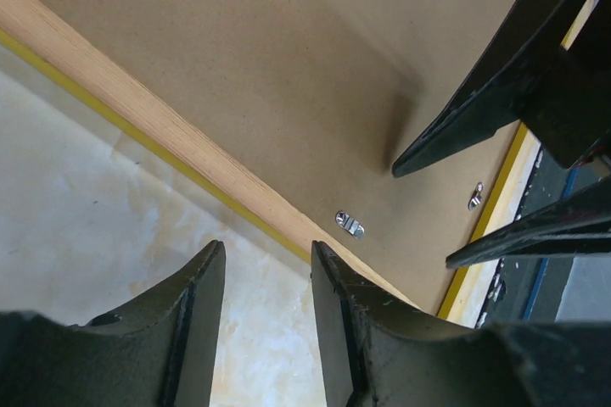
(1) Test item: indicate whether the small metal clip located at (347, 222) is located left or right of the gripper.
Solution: Right, judging by the image.
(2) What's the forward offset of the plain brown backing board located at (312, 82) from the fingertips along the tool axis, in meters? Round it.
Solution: I'd say 0.09 m.
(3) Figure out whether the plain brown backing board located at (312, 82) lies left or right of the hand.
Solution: Right, that's it.
